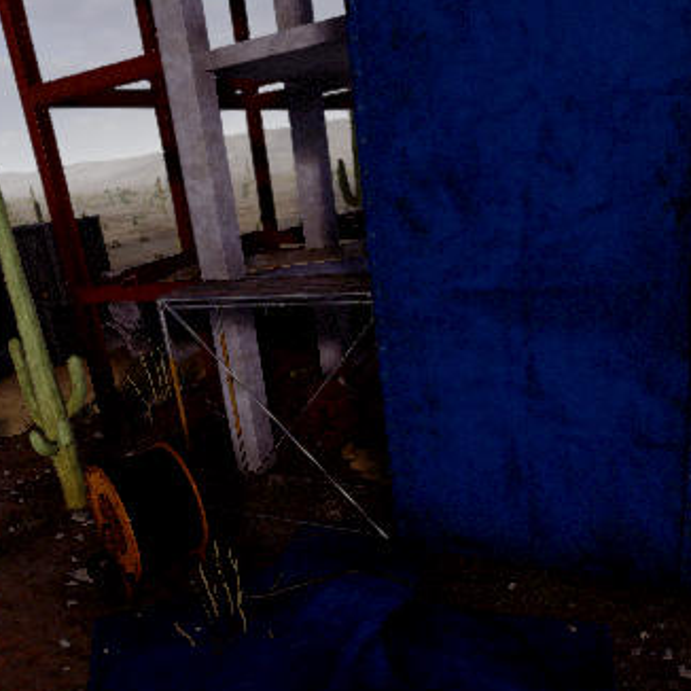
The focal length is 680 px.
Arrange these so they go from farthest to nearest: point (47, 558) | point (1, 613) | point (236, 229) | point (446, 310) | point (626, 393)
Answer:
point (236, 229) → point (47, 558) → point (1, 613) → point (446, 310) → point (626, 393)

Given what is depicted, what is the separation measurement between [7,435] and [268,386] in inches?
291

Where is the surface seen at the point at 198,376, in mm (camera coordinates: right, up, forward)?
(-4605, -1041, 20844)

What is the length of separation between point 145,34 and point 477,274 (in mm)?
12268

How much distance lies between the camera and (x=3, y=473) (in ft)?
50.2

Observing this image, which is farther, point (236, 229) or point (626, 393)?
point (236, 229)

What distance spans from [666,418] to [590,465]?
3.57 feet

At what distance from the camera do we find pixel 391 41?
8526mm

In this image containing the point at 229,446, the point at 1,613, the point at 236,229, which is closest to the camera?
the point at 1,613

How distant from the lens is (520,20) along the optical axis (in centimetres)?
787

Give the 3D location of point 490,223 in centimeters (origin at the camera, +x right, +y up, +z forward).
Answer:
(174, 142, 856)

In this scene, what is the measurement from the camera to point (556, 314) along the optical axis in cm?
850

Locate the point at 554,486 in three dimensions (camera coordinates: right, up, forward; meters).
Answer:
(2.77, -1.92, 9.07)

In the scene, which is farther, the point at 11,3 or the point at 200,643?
the point at 11,3

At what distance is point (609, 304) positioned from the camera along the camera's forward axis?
323 inches

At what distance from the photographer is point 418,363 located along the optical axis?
9473 mm

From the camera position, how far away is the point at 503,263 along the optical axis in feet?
28.3

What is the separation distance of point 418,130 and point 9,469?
12.7 metres

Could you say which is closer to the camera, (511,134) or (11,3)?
(511,134)

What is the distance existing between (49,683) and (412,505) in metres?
5.56

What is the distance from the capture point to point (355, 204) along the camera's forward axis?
35.2 metres

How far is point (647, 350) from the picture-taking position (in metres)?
8.15

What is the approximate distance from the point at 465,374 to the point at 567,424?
56.9 inches
